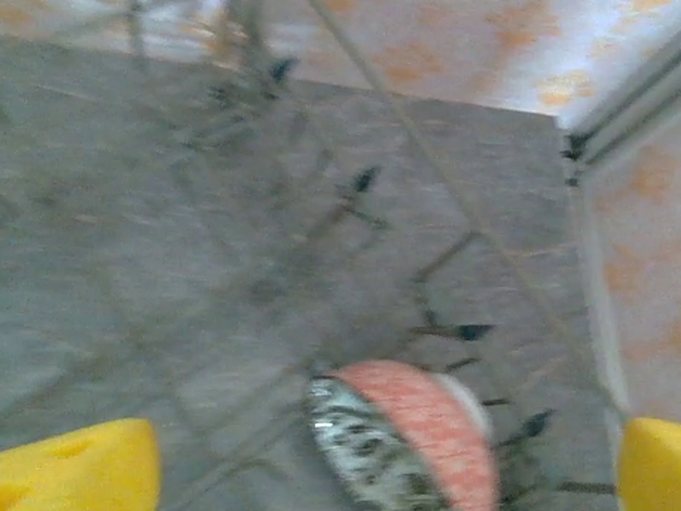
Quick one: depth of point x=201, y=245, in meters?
Somewhere near 0.405 meters.
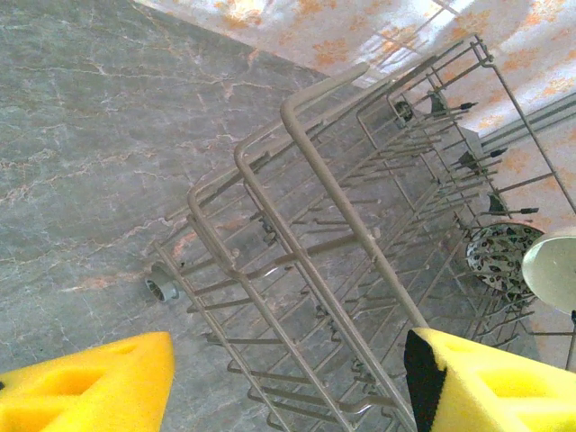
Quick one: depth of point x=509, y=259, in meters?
Somewhere near 0.525 meters.
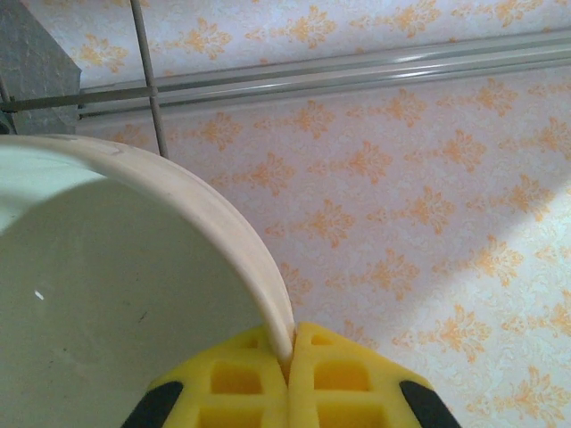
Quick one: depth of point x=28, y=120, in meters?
Somewhere near 0.321 meters.
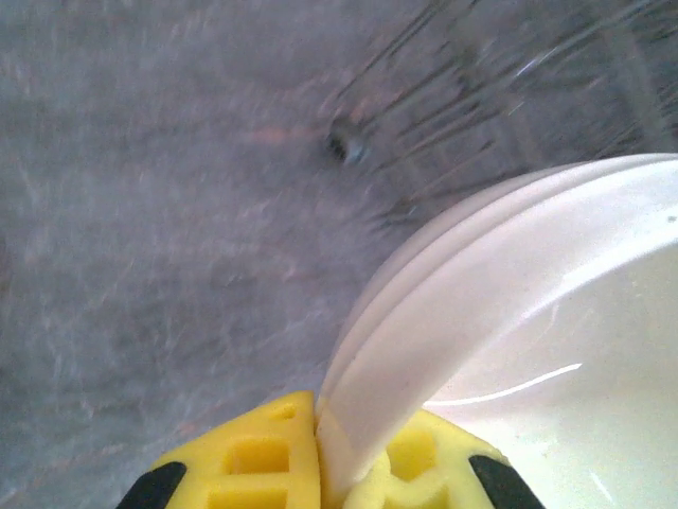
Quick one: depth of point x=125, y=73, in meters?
Somewhere near 0.269 meters.
